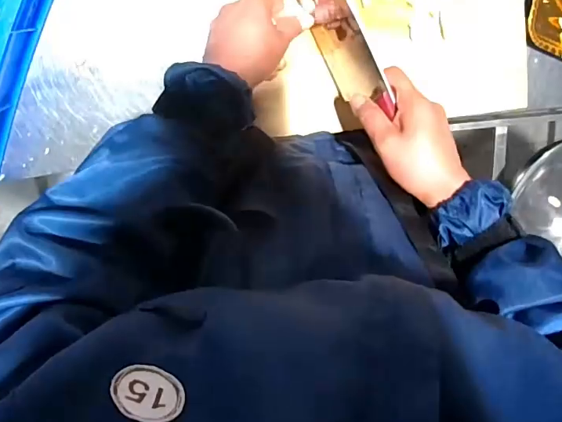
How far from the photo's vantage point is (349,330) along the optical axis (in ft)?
0.71

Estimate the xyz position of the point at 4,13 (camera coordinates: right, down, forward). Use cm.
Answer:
(-26.5, -18.5, 37.7)

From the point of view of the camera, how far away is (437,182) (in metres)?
0.41

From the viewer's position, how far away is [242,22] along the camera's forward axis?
1.339ft

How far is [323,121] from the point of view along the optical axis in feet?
1.76

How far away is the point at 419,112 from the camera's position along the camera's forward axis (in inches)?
16.15

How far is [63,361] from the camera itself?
18.5 centimetres

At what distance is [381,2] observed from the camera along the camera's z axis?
0.49 metres

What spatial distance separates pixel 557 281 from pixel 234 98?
0.987 ft

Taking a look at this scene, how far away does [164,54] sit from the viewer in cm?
51.1

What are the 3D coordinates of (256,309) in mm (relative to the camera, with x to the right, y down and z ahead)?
(-12, 48, 232)

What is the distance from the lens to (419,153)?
1.331ft

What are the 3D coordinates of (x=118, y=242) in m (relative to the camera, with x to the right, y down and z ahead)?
(-0.107, 0.021, 0.306)
